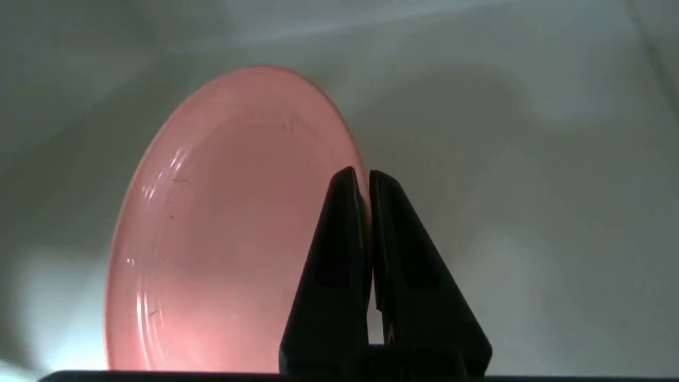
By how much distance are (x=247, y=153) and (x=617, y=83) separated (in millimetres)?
322

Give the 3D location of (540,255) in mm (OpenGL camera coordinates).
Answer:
(120, -37, -202)

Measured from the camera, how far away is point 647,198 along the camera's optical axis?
211 millimetres

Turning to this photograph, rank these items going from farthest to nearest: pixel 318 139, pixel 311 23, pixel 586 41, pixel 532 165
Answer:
pixel 311 23
pixel 586 41
pixel 532 165
pixel 318 139

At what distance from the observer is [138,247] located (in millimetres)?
192

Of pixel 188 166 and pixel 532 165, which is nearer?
pixel 188 166

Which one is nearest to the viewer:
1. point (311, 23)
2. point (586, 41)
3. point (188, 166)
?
point (188, 166)

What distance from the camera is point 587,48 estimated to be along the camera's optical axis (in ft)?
1.123

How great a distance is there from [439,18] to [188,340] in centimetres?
45.9

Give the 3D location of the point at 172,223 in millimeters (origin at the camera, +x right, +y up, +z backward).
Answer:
(-92, -17, -192)

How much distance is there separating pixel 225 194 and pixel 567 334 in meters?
0.187

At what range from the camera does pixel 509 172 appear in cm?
25.3

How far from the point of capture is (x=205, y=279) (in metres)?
0.182

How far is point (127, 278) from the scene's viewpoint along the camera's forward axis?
188 mm

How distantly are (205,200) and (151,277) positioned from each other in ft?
0.171

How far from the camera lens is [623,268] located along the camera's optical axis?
0.184m

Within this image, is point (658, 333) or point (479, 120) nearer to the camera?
point (658, 333)

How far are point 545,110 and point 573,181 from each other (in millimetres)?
89

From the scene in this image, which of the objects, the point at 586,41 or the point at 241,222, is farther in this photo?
the point at 586,41

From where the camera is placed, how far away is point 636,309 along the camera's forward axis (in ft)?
0.555

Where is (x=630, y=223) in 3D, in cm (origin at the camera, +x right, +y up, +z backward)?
(17.4, -1.8, -20.2)

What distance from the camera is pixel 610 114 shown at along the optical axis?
10.69 inches

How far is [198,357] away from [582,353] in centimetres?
18.6
